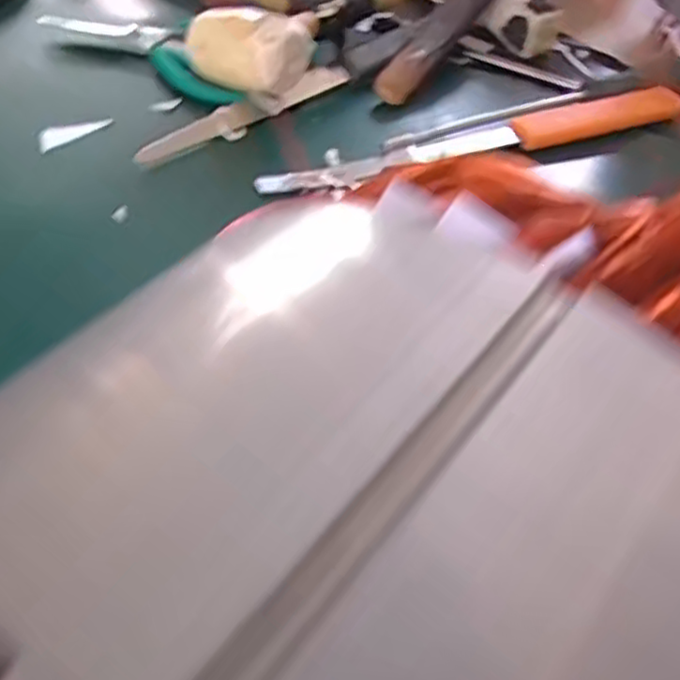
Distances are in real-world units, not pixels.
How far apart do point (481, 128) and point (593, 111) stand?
0.08m

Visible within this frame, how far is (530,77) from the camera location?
0.52 meters

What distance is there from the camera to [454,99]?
50.1cm

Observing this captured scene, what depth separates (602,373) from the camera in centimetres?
8.9

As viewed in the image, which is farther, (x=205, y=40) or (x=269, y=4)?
(x=269, y=4)

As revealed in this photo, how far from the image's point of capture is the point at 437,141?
17.10 inches

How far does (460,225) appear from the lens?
11.9 cm

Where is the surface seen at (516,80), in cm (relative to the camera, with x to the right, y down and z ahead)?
(12.6, -18.6, 52.3)

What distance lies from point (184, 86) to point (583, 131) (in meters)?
0.25

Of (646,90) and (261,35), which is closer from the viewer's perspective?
(261,35)

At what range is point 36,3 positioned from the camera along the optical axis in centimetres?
55.4

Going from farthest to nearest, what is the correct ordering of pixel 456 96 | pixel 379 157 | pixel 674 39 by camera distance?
pixel 674 39 > pixel 456 96 > pixel 379 157

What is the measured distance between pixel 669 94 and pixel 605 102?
1.91 inches

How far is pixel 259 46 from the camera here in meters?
0.41

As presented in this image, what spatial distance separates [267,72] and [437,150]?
0.360ft

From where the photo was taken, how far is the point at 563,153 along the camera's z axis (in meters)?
0.45

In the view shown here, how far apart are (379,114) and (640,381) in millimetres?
420

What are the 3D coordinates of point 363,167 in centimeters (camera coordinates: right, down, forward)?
(1.3, -9.9, 41.2)

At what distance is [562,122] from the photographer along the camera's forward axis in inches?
17.78

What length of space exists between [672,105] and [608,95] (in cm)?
4.1

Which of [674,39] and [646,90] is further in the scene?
[674,39]

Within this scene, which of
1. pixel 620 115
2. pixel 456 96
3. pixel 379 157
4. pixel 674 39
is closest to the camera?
pixel 379 157

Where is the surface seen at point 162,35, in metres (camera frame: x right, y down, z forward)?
(-0.125, -0.215, 0.508)
